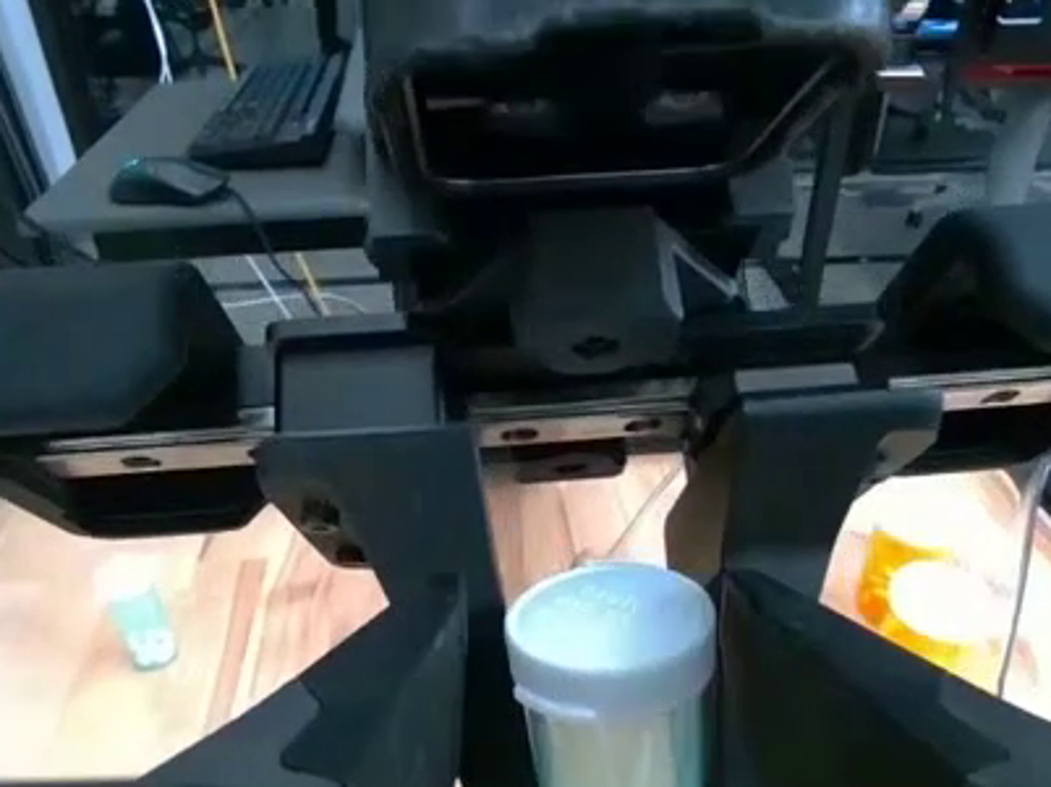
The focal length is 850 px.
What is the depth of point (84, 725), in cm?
41.3
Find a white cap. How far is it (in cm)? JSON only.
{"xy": [610, 623], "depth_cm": 10.1}
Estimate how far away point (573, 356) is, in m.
0.122
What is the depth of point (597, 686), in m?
0.094
